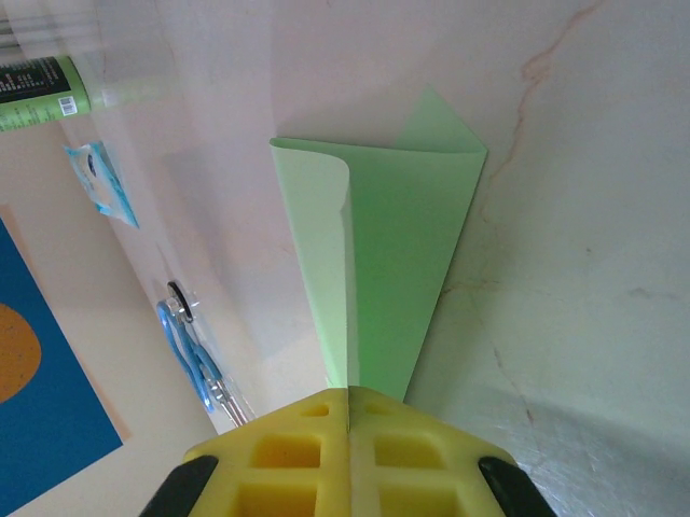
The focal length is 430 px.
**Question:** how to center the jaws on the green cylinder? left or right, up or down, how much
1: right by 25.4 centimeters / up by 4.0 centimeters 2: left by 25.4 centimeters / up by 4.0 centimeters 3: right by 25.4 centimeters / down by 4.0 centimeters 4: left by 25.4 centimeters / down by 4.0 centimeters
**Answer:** 2: left by 25.4 centimeters / up by 4.0 centimeters

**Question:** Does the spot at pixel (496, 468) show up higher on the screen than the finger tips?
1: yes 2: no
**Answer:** 2: no

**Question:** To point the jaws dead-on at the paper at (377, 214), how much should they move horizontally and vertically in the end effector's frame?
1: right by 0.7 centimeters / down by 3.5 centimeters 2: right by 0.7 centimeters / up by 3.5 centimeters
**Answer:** 2: right by 0.7 centimeters / up by 3.5 centimeters

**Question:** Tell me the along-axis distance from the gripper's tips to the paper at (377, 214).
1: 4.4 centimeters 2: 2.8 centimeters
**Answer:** 2: 2.8 centimeters

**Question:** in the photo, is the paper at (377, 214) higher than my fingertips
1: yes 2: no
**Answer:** 1: yes

